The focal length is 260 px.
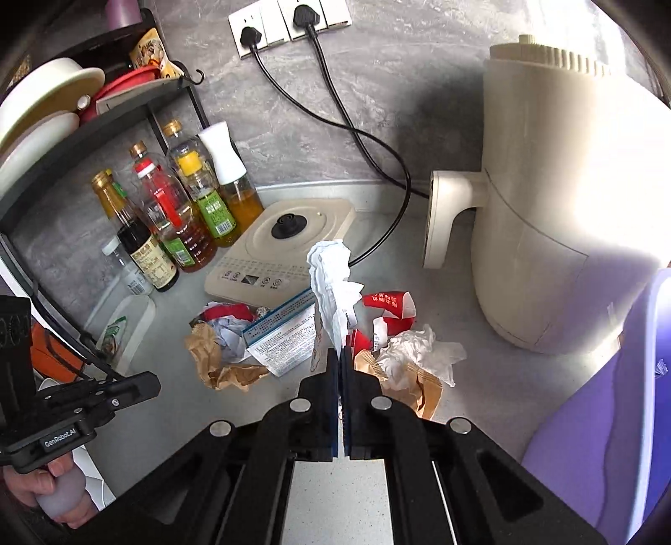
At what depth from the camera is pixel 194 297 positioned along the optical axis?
36.8cm

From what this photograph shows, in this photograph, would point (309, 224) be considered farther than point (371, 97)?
Yes

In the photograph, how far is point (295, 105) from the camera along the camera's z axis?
0.314 m

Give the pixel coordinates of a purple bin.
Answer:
(599, 419)

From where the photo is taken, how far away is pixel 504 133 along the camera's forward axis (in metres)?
0.129

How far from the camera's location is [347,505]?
15.5 cm

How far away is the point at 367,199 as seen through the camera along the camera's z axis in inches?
15.49

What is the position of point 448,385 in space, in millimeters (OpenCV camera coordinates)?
(103, 89, 207)

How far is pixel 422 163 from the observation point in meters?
0.329

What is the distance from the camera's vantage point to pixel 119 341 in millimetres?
305

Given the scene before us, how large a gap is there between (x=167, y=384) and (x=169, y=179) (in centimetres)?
31.1

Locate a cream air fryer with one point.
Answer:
[553, 188]

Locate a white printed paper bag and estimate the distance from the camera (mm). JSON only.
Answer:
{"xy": [333, 289], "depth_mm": 134}

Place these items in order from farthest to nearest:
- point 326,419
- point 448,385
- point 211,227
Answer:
point 211,227, point 448,385, point 326,419

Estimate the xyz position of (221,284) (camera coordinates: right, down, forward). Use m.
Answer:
(-0.156, -0.004, 0.328)

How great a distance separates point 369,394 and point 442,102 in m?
0.344

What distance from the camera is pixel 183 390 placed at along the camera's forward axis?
0.849 ft

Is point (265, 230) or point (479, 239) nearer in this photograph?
point (479, 239)

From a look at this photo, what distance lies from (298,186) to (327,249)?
33.1cm

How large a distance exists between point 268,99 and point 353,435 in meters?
0.430
